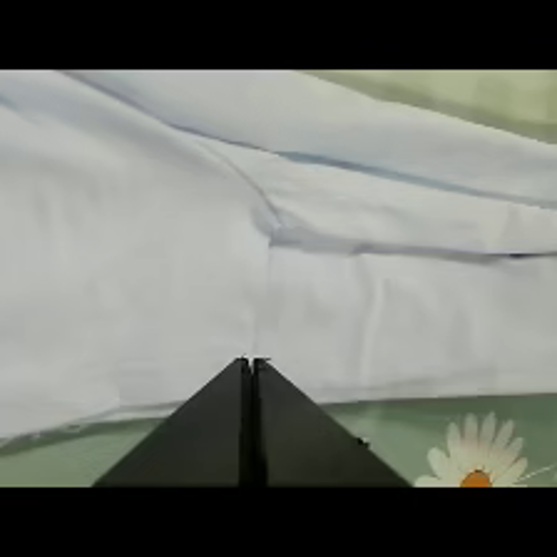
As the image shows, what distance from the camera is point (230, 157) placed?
299 mm

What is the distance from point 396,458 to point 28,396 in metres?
0.23

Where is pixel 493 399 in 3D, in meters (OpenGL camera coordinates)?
(0.164, -0.078, -0.419)

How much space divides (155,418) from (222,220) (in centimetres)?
10.2

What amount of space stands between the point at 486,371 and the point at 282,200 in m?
0.20

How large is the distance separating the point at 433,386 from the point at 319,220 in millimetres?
141

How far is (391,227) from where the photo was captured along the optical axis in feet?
1.18

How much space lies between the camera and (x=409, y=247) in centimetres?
36.7

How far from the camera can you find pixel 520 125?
1.364 feet

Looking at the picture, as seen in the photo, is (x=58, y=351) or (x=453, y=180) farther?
(x=453, y=180)

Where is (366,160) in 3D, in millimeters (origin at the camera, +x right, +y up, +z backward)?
(62, 74, -345)

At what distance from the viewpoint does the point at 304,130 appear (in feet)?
1.05

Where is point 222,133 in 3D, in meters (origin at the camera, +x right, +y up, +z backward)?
(-0.018, 0.077, -0.295)

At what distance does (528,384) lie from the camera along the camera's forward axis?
1.437ft

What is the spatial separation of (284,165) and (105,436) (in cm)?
16.3

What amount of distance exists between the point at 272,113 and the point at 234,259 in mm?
79

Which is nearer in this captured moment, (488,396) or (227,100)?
(227,100)

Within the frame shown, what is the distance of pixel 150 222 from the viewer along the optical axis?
0.913ft

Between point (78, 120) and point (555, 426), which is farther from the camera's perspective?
point (555, 426)

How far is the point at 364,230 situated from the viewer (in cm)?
34.7

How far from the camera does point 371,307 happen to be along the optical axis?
35.4 cm
